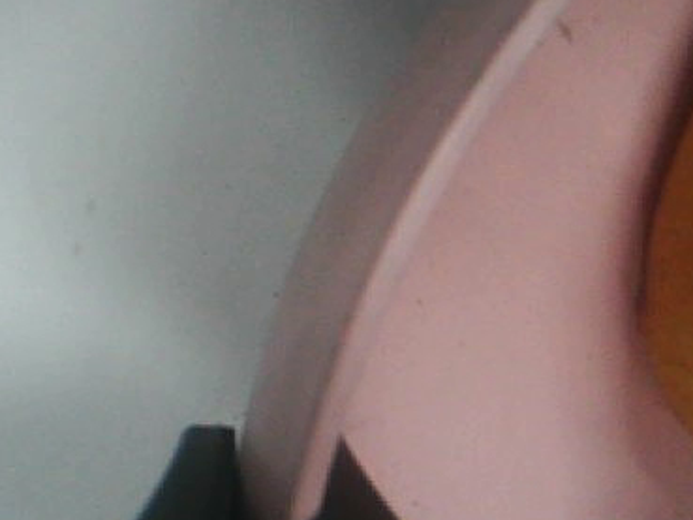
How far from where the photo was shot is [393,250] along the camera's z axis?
85 millimetres

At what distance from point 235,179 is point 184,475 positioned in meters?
0.131

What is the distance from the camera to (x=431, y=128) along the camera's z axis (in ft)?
0.287

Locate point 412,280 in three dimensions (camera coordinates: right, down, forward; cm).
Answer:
(0.8, 0.2, 11.5)

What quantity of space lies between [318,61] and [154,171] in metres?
0.050

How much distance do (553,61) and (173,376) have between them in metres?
0.138

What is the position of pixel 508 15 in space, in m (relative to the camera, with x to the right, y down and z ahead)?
(0.015, -0.022, 0.088)

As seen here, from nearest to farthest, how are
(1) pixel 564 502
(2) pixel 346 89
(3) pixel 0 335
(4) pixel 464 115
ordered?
(4) pixel 464 115
(1) pixel 564 502
(3) pixel 0 335
(2) pixel 346 89

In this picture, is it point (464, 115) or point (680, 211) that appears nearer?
point (464, 115)

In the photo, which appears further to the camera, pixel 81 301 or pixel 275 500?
pixel 81 301

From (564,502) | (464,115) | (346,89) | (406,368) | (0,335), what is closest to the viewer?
(464,115)

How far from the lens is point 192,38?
0.207m

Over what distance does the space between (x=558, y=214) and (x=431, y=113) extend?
0.150ft

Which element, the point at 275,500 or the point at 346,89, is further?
the point at 346,89

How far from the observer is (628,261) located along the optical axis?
14.2 centimetres

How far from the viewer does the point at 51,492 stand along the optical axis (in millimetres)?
213

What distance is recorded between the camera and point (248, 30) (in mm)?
215

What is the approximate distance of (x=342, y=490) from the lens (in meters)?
0.097

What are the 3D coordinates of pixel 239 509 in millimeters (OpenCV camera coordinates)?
(-11, 27, 100)

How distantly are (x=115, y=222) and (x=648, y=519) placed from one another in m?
0.122

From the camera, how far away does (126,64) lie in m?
0.198

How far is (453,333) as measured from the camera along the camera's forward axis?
0.402 feet

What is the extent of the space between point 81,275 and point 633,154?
0.399ft
